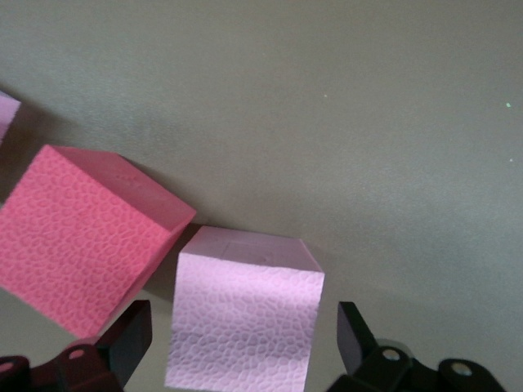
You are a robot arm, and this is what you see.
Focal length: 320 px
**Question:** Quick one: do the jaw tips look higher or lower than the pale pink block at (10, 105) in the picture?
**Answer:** Lower.

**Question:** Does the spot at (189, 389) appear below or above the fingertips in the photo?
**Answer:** Below.

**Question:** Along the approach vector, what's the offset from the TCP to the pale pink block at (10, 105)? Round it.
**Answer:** Approximately 2 cm.

